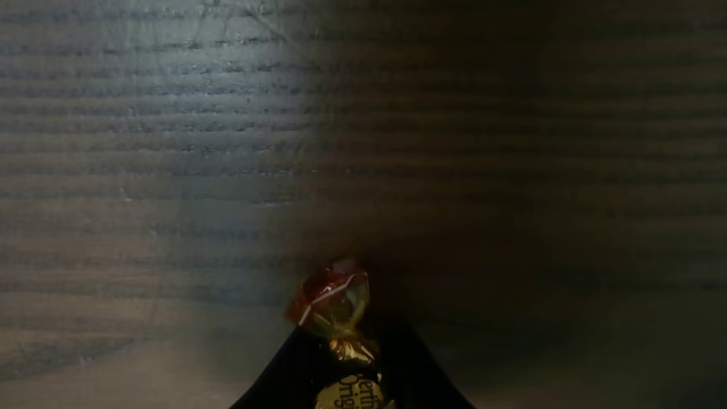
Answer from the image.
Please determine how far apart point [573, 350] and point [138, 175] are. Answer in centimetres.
That's roughly 11.3cm.
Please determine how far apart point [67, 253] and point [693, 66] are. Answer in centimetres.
That's roughly 13.7cm.
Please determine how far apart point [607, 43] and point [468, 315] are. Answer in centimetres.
That's roughly 6.4cm.
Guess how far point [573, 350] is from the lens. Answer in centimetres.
Roughly 9.6cm from the viewpoint.
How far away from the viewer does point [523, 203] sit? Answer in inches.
Somewhere near 3.2in.
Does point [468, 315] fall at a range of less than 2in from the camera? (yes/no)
no
